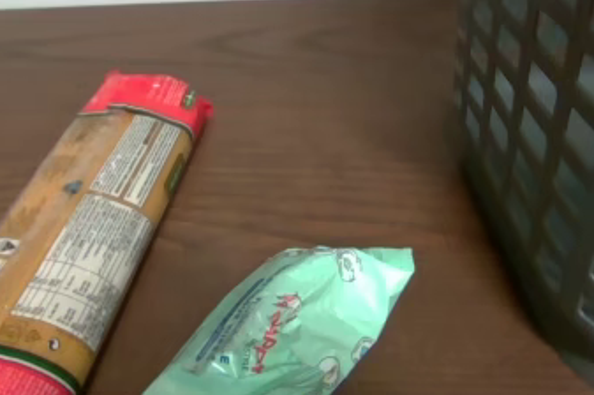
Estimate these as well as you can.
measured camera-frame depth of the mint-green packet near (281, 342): 0.222 meters
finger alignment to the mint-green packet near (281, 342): right by 0.024 meters, then down by 0.104 meters
